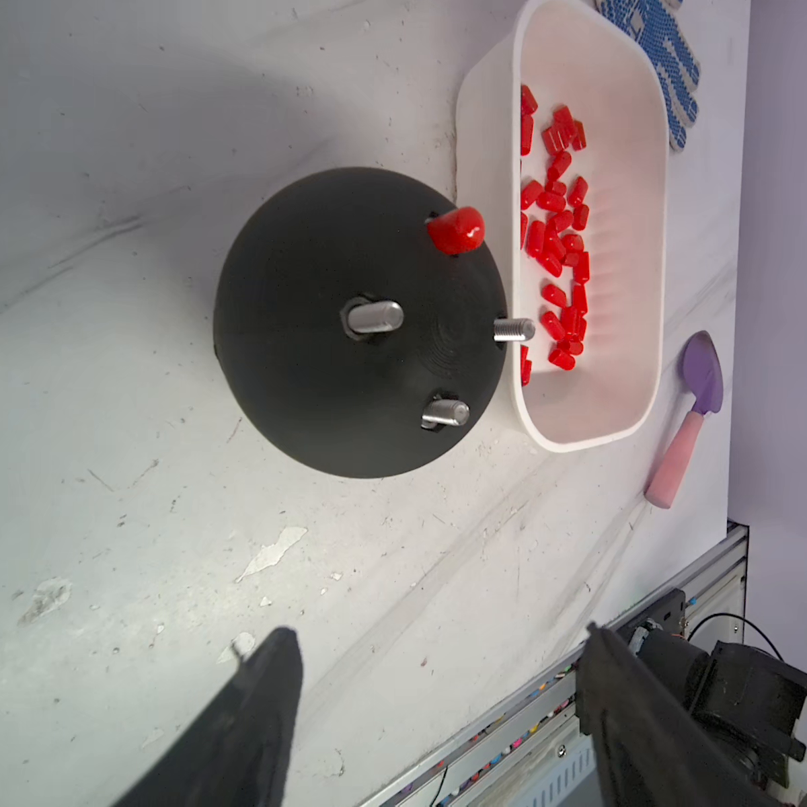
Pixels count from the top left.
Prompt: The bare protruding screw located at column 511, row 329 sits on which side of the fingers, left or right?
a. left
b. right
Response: b

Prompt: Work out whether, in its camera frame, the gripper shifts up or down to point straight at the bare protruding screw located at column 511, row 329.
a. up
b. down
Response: a

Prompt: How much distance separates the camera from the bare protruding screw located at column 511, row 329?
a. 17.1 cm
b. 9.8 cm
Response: a

